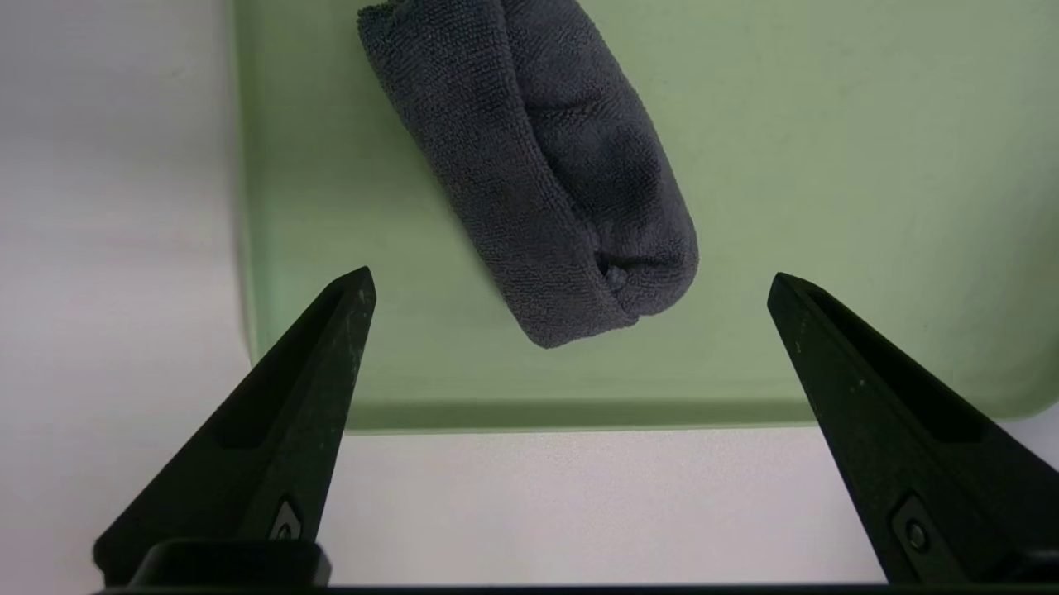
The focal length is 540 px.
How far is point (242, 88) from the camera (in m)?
0.167
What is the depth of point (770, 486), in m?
0.273
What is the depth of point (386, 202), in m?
0.187
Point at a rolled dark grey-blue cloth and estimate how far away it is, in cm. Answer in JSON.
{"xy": [537, 164], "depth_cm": 13.7}
